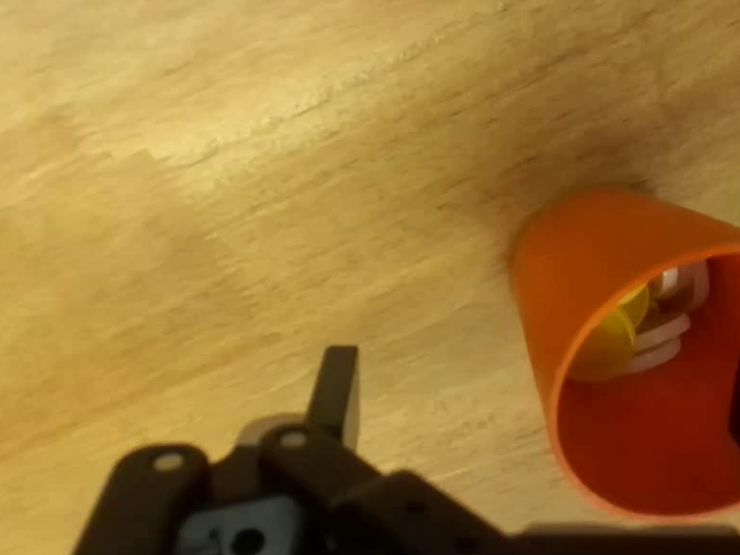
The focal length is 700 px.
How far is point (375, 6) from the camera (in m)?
0.202
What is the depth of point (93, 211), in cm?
21.8
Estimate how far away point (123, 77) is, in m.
0.203
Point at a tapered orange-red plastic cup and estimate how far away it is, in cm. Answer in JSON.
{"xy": [643, 446], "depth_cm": 19.6}
